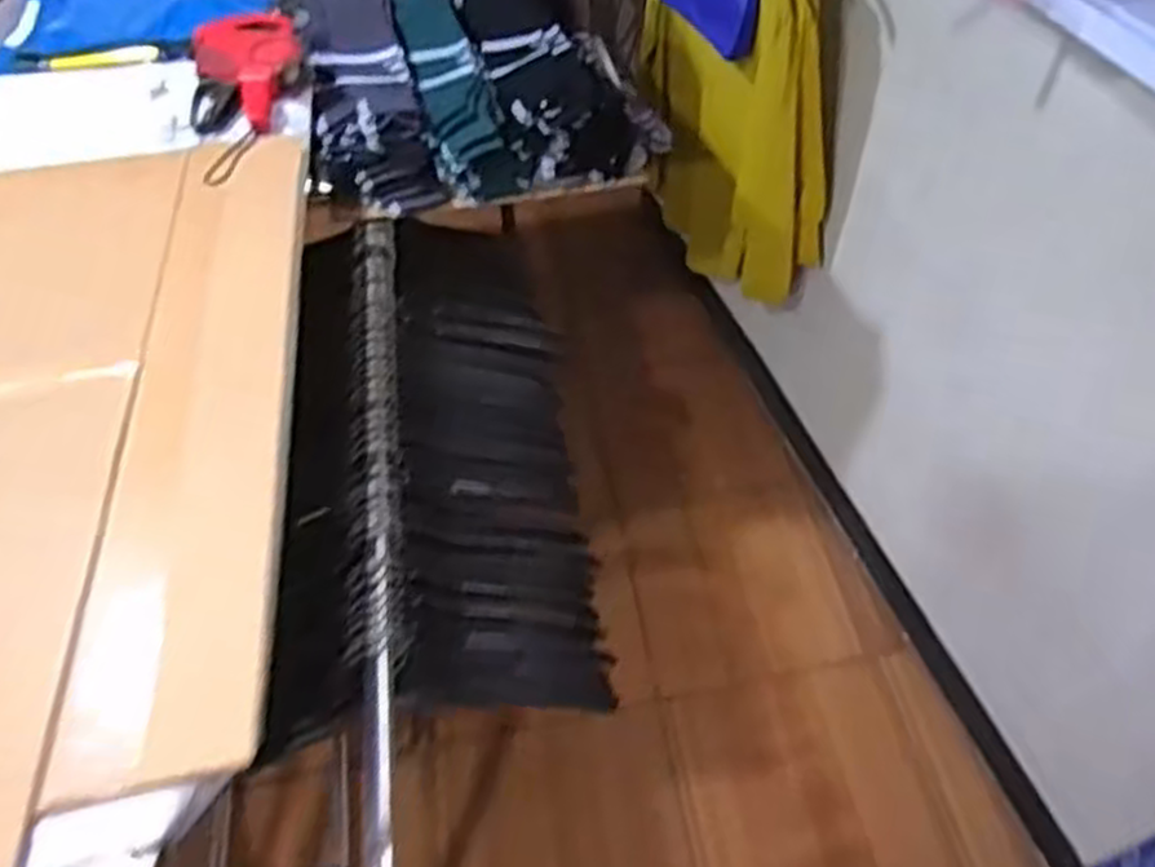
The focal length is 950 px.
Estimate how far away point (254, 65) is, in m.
1.149
